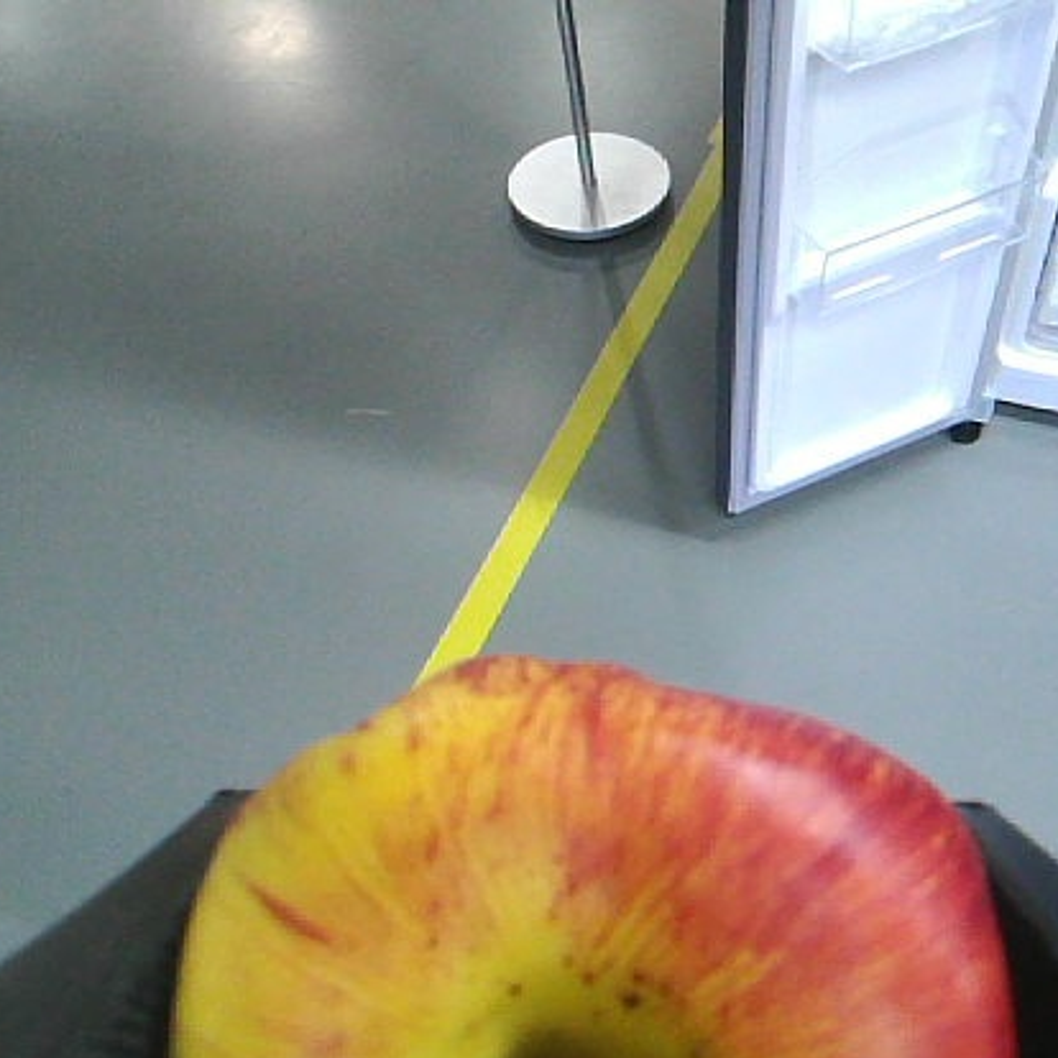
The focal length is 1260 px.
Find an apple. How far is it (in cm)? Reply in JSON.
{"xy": [576, 944], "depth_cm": 8.9}
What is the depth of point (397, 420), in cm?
183.2
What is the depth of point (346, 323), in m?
1.980
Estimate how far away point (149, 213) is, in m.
2.212
